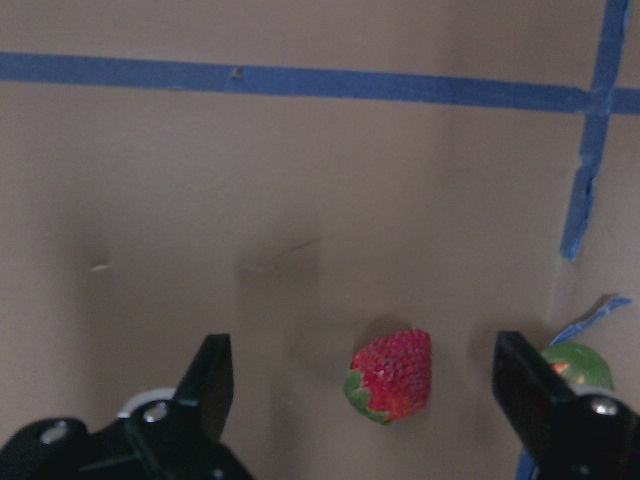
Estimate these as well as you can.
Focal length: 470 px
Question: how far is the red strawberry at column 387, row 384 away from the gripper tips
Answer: about 20 millimeters

